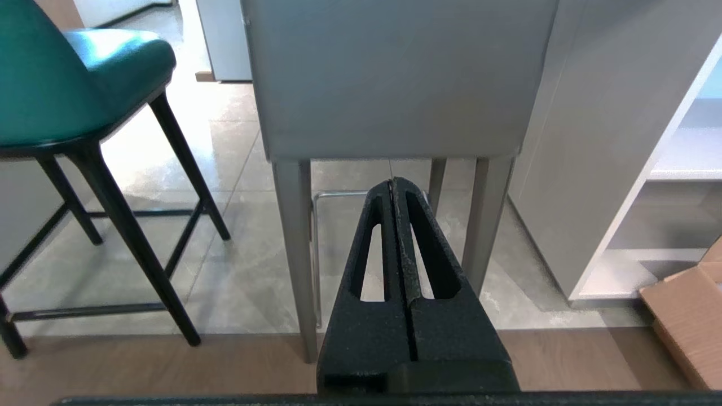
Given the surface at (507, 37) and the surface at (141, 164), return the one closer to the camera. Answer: the surface at (507, 37)
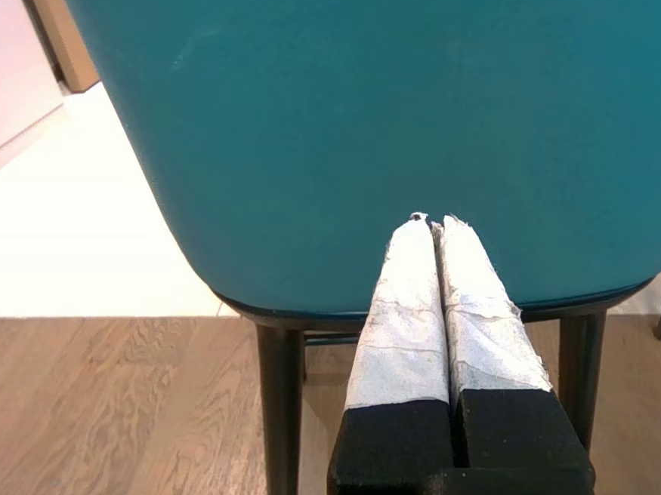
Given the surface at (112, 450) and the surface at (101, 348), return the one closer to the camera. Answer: the surface at (112, 450)
